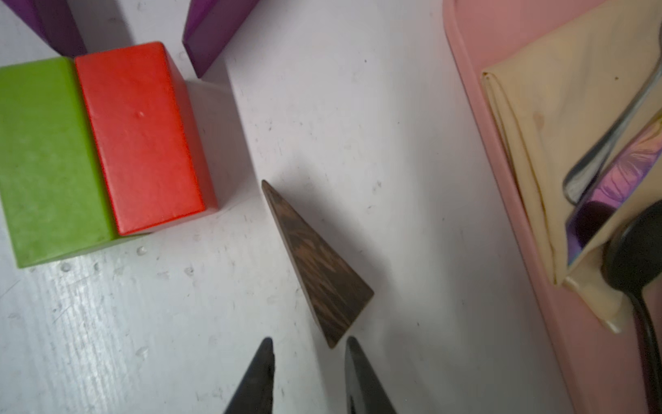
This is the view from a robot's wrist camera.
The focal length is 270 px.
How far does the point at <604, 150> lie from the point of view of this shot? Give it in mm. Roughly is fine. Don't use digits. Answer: one hundred seventy millimetres
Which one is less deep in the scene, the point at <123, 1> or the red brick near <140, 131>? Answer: the red brick near <140, 131>
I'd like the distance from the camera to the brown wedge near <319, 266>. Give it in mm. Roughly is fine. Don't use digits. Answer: one hundred four millimetres
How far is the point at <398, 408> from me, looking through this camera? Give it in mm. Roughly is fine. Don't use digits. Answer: one hundred forty-one millimetres
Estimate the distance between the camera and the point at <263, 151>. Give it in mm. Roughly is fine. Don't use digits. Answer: one hundred twenty-seven millimetres
